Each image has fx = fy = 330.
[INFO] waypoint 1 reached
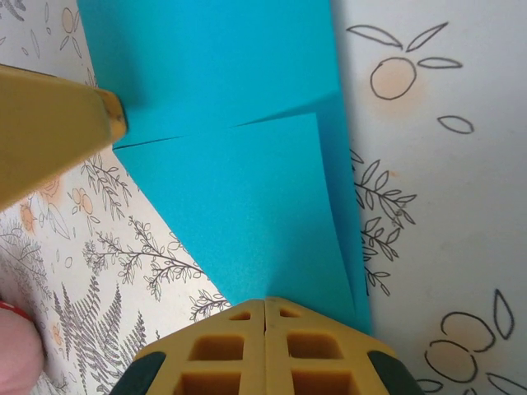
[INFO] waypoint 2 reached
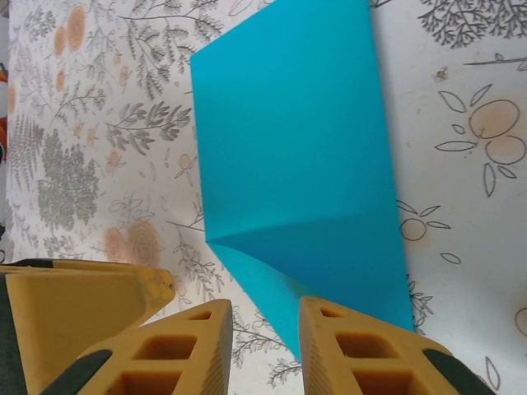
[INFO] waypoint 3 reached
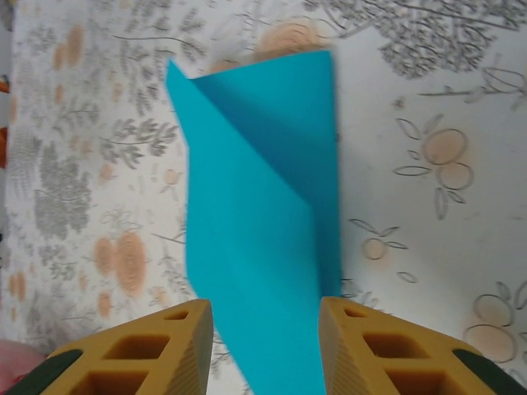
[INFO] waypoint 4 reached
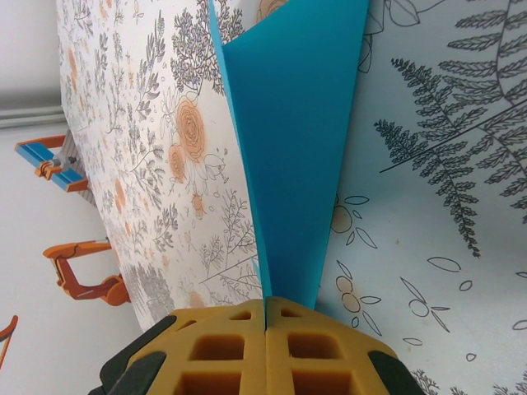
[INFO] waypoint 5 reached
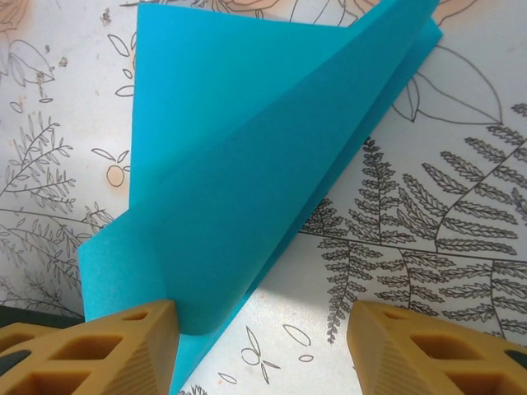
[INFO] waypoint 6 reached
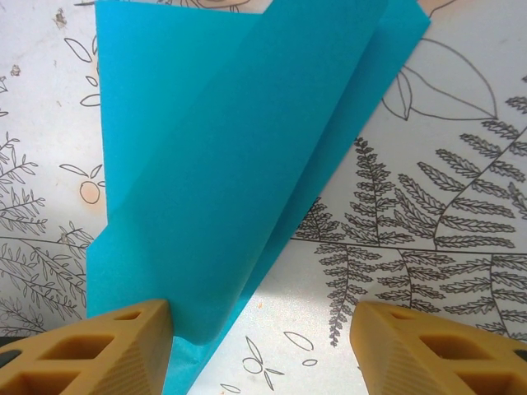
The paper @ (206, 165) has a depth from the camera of 8.3 cm.
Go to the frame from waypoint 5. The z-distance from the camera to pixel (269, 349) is 10.7 cm.
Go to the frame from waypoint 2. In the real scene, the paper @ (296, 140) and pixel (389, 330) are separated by 8.9 cm, point to point.
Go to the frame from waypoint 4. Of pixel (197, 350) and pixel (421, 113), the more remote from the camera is pixel (421, 113).
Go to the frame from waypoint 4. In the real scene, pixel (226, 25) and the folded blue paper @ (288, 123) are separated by 7.6 cm, point to point.
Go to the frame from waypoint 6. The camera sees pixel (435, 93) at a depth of 7.0 cm.
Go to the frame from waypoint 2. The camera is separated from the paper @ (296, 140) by 14.0 cm.
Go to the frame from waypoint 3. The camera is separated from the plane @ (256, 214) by 12.9 cm.
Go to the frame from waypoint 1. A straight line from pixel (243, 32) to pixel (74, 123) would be 5.1 cm long.
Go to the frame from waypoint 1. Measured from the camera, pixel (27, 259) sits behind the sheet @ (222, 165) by 13.0 cm.
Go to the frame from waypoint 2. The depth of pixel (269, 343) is 15.5 cm.
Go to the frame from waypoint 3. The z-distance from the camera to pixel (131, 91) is 23.5 cm.
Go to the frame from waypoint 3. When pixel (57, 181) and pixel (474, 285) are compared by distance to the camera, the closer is pixel (474, 285).
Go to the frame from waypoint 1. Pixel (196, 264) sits 11.1 cm from the camera.
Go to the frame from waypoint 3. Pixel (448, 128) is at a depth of 10.4 cm.
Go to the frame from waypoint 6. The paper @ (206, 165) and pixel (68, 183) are 5.9 cm apart.
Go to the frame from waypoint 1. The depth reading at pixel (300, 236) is 8.1 cm.
